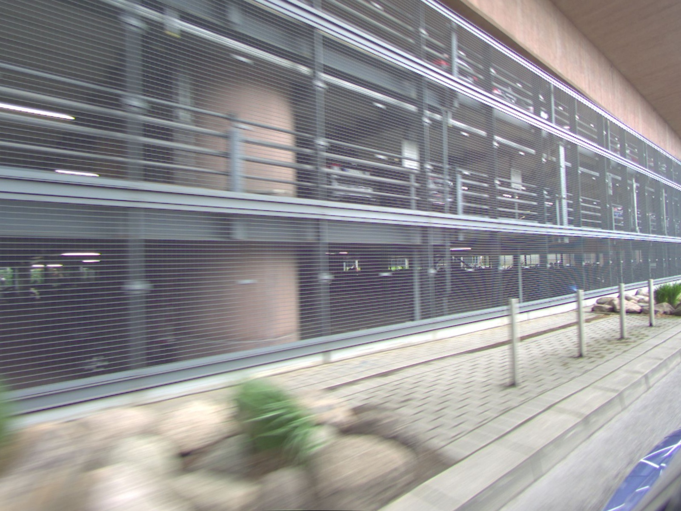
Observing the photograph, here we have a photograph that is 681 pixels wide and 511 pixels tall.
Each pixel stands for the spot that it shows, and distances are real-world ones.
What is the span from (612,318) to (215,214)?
9.10 m

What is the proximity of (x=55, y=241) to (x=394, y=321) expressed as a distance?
9.75 m

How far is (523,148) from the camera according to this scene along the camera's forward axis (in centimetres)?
1057

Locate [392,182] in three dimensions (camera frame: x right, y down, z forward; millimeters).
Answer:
(820, -1137, 6835)

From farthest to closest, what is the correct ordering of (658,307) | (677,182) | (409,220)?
(677,182) → (658,307) → (409,220)

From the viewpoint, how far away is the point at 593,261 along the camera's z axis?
13.1 metres

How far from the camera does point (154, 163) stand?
4544mm

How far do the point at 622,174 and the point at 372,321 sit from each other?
10.6 m

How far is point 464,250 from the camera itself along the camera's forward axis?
26.8ft

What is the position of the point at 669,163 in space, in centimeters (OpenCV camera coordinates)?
(1493, -403, 2019)

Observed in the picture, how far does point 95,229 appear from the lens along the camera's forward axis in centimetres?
419

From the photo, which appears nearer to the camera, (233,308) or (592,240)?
(233,308)

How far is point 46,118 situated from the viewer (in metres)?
3.79

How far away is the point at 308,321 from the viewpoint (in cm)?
1237

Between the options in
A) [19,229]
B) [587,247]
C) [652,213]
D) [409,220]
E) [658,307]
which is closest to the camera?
[19,229]

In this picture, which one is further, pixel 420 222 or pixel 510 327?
pixel 510 327

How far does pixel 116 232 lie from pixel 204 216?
3.18 feet

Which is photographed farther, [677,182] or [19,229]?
[677,182]

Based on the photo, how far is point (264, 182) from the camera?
6168 mm

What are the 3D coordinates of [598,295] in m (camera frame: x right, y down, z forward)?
(7.79, 1.16, 13.33)

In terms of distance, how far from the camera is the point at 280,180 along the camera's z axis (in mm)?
5769

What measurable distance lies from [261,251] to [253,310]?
85 cm

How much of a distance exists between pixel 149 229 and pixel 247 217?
4.21 feet
